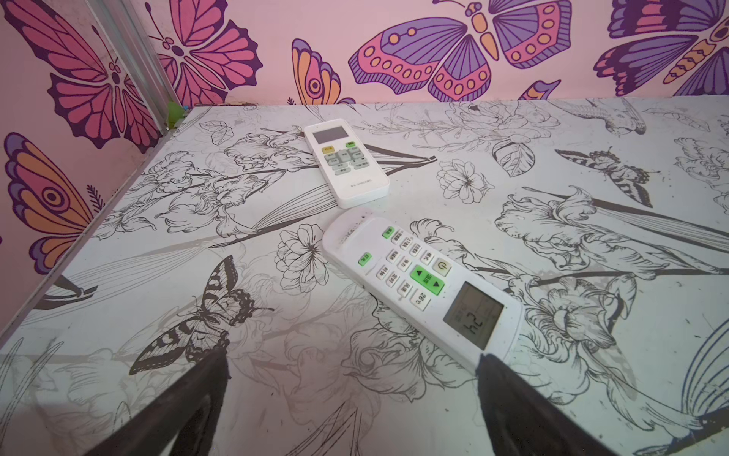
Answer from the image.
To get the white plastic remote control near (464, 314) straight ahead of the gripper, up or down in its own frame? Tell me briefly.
Shift down.
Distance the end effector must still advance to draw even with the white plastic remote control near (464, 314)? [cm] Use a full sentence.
Ignoring sideways offset, the white plastic remote control near (464, 314) is ahead of the fingertips along the gripper's axis by 6.1 cm.
